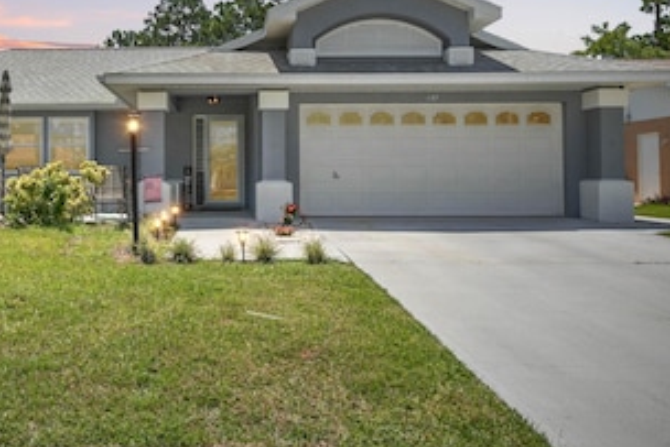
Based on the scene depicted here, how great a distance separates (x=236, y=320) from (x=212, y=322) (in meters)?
0.25

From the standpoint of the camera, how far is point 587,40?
44888 mm

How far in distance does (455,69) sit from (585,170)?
3960mm

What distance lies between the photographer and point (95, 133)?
713 inches

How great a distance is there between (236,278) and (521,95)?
11091 mm

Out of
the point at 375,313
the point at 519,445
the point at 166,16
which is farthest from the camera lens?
the point at 166,16

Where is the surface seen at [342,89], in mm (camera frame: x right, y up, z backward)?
(106, 3103, -15431)

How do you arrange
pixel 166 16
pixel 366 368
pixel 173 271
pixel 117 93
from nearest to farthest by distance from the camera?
pixel 366 368, pixel 173 271, pixel 117 93, pixel 166 16

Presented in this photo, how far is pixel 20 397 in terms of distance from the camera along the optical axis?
4201mm

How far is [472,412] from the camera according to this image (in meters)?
4.60

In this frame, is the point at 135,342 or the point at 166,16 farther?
the point at 166,16

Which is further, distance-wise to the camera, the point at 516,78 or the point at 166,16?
the point at 166,16

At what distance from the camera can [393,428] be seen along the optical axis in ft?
13.9

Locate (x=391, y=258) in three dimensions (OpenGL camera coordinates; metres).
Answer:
(0.76, -0.50, -10.56)

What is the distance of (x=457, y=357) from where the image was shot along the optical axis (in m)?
5.86

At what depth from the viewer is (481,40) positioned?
60.6 ft

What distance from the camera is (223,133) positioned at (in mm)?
18161

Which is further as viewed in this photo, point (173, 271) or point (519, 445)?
point (173, 271)

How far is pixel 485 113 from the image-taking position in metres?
17.2

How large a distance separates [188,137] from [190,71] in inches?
160

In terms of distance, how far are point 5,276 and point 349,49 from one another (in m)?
11.2

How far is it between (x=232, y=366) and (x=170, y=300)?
84.4 inches

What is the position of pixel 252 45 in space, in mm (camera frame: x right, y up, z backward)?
(-2278, 4880, -17789)
